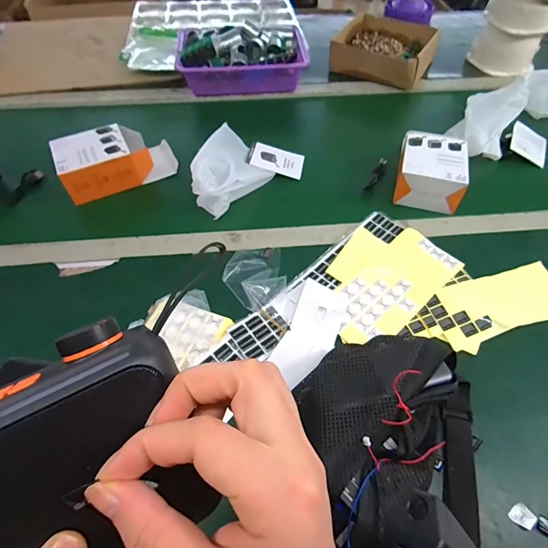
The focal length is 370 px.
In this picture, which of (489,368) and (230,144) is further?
(230,144)

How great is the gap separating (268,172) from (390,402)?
16.95 inches

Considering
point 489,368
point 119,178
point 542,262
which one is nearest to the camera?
point 489,368

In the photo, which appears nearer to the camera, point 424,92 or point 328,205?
point 328,205

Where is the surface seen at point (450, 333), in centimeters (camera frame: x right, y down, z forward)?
(21.8, 7.3, 44.4)

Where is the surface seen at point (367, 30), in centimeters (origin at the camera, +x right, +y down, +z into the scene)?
(23.8, -61.9, 92.4)

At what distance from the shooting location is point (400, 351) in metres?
0.383

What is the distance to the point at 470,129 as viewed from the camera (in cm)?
65.7

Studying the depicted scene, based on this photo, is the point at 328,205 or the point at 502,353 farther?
the point at 328,205

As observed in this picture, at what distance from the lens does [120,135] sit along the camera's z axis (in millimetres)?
628

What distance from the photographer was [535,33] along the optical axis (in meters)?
0.777

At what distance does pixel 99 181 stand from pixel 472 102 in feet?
2.250

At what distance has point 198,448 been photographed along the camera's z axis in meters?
0.130

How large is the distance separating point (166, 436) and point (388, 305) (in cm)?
38.4

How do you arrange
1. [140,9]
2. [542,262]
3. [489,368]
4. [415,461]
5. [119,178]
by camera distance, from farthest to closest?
[140,9], [119,178], [542,262], [489,368], [415,461]

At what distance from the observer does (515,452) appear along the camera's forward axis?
0.365m

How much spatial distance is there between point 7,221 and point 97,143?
0.222m

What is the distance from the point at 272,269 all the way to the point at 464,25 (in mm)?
1013

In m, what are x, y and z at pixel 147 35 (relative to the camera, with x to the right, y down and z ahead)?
(-0.304, -0.576, 0.899)

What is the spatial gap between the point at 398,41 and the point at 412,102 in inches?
7.93

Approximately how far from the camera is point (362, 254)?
51.4 cm

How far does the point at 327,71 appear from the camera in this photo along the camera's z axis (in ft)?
2.918

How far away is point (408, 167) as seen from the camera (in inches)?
21.82
